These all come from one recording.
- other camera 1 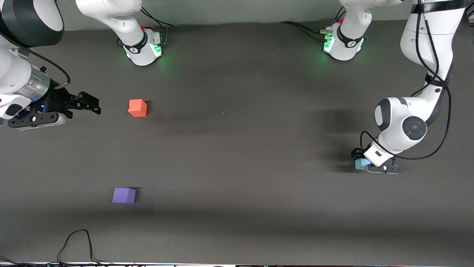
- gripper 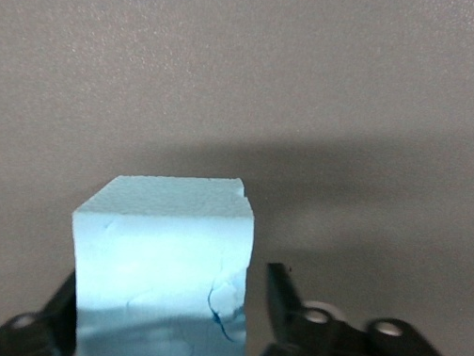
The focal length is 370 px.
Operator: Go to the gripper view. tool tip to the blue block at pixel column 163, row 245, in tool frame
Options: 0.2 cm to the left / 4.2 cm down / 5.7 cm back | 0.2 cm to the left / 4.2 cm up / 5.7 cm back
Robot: 0.2 cm to the left / 4.2 cm up / 5.7 cm back
